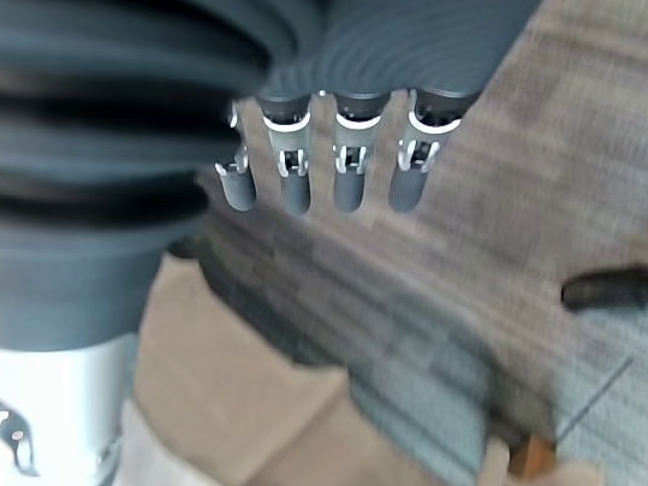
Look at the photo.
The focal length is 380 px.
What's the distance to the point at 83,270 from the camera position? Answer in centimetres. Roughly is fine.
about 6 centimetres

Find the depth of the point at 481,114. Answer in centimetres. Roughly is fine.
about 50 centimetres

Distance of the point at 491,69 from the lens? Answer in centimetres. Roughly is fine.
about 10 centimetres

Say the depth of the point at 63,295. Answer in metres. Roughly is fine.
about 0.06 metres

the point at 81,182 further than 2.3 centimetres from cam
yep

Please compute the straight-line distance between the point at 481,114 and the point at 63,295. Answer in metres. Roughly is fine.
about 0.52 metres

